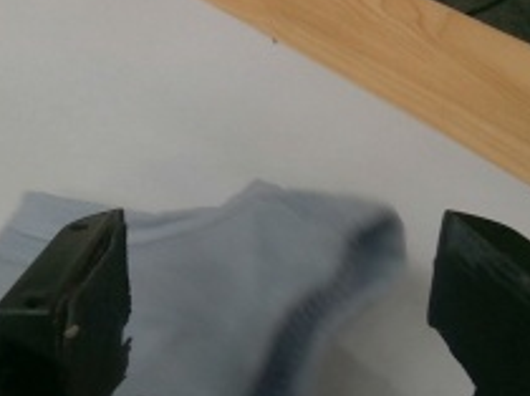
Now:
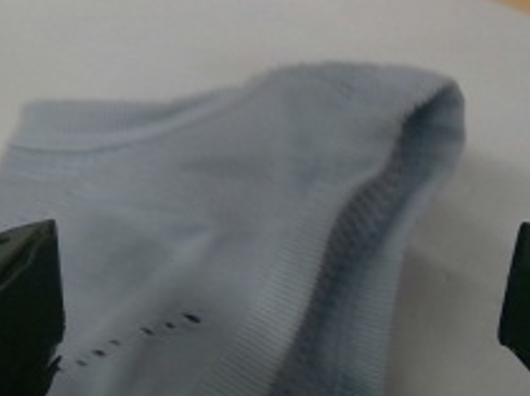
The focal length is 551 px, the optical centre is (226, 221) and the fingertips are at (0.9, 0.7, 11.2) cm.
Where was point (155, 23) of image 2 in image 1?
[146, 120]
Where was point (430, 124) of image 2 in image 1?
[375, 244]
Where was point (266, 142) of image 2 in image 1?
[233, 250]
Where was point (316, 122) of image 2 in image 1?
[281, 238]
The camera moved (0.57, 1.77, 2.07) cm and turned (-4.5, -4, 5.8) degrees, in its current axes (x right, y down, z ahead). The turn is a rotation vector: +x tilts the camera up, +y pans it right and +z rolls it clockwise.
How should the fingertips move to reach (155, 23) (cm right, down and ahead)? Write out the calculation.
In image 1: (146, 120)
Lens distortion: small
Without the rotation = (146, 120) rotated by (4.5, 4, -5.8) degrees = (172, 82)
Shift in y = 82 − 23 = 59 px
Pixels from centre = 82 − 221 = -139 px
Depth = (focal length × move down − pixels from centre × move ahead) ÷ shift = (551 × 1.77 − (-139) × 2.07) ÷ 59 = (975.27 − (-287.73)) ÷ 59 = 1263 ÷ 59 = 21.4 cm
Right of the camera = (x − centre x) × depth ÷ focal length = (155 − 226) × 21.4 ÷ 551 = -2.8 cm
Down from the camera = (y − centre y) × depth ÷ focal length = (23 − 221) × 21.4 ÷ 551 = -7.7 cm
From the fingertips = (right, down, depth) − fingertips = (-2.8, -7.7, 21.4) − (0.9, 0.7, 11.2) = (-3.7, -8.4, 10.2) cm
Is that point where the fingertips would close? no
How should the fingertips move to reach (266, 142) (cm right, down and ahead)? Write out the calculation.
In image 1: (233, 250)
Lens distortion: small
Without the rotation = (233, 250) rotated by (4.5, 4, -5.8) degrees = (272, 204)
Shift in y = 204 − 142 = 62 px
Pixels from centre = 204 − 221 = -17 px
Depth = (focal length × move down − pixels from centre × move ahead) ÷ shift = (551 × 1.77 − (-17) × 2.07) ÷ 62 = (975.27 − (-35.19)) ÷ 62 = 1010.46 ÷ 62 = 16.3 cm
Right of the camera = (x − centre x) × depth ÷ focal length = (266 − 226) × 16.3 ÷ 551 = 1.2 cm
Down from the camera = (y − centre y) × depth ÷ focal length = (142 − 221) × 16.3 ÷ 551 = -2.3 cm
From the fingertips = (right, down, depth) − fingertips = (1.2, -2.3, 16.3) − (0.9, 0.7, 11.2) = (0.3, -3.0, 5.1) cm
Is that point where the fingertips would close? no
